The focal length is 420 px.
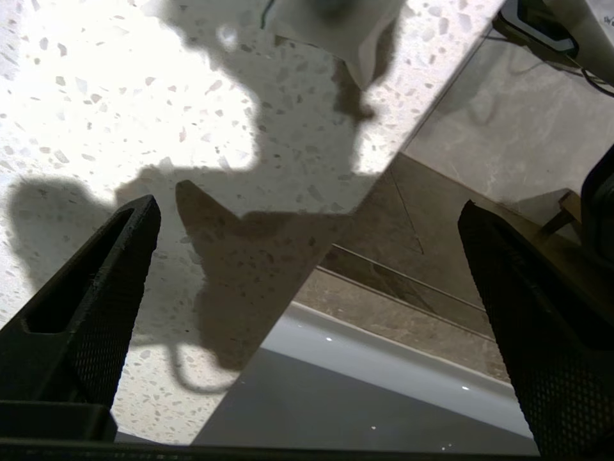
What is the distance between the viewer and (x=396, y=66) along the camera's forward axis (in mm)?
122

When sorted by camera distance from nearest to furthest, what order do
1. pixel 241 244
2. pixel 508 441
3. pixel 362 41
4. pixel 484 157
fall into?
pixel 362 41, pixel 241 244, pixel 508 441, pixel 484 157

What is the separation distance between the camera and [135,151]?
0.137 meters

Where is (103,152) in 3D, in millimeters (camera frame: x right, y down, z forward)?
(-69, -27, 137)

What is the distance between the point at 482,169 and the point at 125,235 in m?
1.128

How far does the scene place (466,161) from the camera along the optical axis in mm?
1089

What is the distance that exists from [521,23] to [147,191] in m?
0.806

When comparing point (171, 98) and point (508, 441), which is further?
point (508, 441)

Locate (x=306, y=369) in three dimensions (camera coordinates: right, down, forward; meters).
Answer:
(-0.001, 0.188, 0.559)

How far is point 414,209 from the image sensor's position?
0.810 metres

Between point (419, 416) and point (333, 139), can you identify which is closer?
point (333, 139)

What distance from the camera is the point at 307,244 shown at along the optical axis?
0.157 m

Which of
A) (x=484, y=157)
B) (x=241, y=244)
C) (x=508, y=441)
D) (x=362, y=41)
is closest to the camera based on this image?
(x=362, y=41)

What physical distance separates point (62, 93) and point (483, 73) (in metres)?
1.018

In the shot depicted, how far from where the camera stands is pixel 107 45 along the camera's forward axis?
0.118 metres

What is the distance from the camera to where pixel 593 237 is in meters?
0.253

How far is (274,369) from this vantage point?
557mm

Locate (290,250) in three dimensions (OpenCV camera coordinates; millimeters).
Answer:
(-7, 7, 158)

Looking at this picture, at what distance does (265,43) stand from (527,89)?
1.052 m

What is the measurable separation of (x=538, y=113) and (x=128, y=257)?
1136mm

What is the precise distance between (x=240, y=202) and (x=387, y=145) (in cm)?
5.4

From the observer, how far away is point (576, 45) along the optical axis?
0.718m

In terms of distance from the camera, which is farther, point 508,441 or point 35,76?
point 508,441
